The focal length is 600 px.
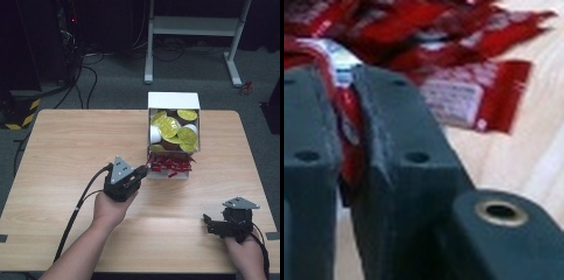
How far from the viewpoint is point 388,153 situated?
84 mm

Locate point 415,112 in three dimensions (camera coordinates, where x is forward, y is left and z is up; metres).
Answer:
(0.094, 0.002, 0.004)

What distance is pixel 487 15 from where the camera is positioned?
8.40 inches

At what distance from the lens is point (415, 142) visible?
0.09 metres

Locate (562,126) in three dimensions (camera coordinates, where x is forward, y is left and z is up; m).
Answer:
(0.330, -0.067, 0.008)

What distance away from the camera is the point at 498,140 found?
31.3 centimetres

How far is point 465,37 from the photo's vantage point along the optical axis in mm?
204

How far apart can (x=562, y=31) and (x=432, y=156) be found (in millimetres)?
334

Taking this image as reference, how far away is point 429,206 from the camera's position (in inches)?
3.24

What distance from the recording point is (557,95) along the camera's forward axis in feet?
1.15

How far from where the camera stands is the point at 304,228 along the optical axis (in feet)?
0.26

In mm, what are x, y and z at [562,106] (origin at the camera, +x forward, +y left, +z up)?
(343, -70, 18)

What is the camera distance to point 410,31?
0.17 meters
